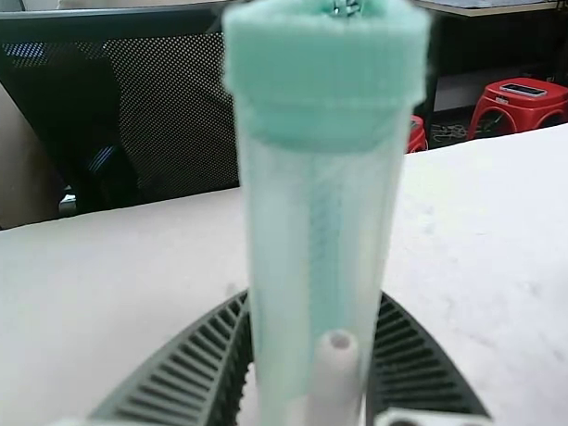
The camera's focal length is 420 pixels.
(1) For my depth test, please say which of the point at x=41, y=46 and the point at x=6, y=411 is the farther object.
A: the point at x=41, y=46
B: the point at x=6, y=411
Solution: A
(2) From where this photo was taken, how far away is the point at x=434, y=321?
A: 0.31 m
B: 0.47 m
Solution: A
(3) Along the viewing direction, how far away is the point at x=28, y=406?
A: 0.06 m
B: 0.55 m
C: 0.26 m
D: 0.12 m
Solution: C
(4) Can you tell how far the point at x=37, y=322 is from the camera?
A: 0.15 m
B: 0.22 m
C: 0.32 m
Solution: C
